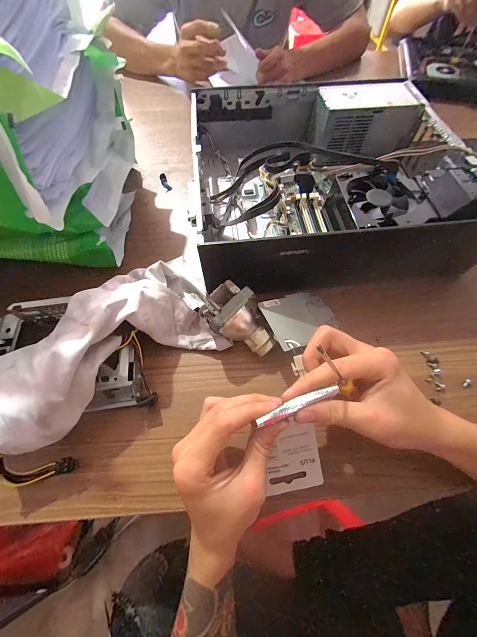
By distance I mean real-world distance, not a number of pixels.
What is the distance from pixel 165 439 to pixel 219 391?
7.5cm

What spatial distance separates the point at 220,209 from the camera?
17.04 inches

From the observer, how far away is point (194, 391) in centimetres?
30.3

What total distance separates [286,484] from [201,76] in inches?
34.32

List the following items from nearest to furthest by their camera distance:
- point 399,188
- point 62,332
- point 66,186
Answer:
point 62,332
point 66,186
point 399,188

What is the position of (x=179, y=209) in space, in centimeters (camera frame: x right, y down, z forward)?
(-9.9, -18.4, 44.5)

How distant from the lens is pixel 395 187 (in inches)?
14.13

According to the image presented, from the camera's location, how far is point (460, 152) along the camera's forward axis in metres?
0.351

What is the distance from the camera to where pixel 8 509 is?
0.251m

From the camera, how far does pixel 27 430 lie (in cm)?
23.1

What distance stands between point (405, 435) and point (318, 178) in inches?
16.18

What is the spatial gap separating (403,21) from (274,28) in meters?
0.351

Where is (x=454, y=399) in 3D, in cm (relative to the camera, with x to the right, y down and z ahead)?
(24.5, 9.2, 30.0)

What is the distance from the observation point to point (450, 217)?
331 millimetres

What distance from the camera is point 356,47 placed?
67.5cm

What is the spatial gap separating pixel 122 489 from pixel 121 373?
113 millimetres

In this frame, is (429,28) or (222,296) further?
(429,28)

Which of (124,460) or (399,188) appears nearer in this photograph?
(124,460)

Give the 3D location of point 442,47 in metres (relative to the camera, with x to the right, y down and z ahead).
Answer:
(0.522, -0.694, 0.677)

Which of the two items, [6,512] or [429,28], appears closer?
[6,512]

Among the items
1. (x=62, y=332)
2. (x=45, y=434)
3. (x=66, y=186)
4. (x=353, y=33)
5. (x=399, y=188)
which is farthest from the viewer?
(x=353, y=33)

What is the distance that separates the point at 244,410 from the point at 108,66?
17.59 inches

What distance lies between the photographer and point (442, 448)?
0.720ft
